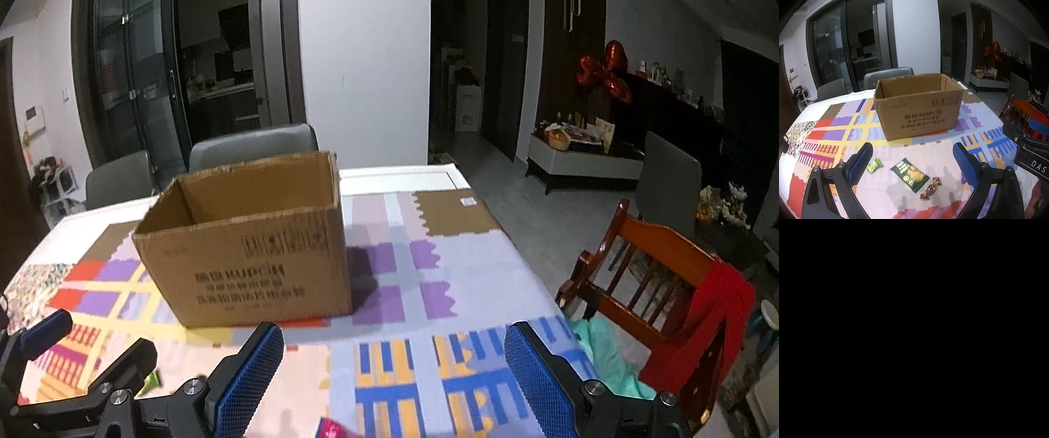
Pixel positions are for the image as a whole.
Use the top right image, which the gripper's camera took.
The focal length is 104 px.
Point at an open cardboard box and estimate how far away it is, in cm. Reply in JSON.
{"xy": [919, 108], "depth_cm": 25.6}
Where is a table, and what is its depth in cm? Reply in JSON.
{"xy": [829, 101], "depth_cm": 63.3}
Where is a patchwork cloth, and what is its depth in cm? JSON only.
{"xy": [834, 128], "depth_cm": 37.8}
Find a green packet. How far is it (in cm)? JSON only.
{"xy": [910, 174], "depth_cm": 22.0}
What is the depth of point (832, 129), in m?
0.371
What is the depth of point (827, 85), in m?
0.699
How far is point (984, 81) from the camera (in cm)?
186.4
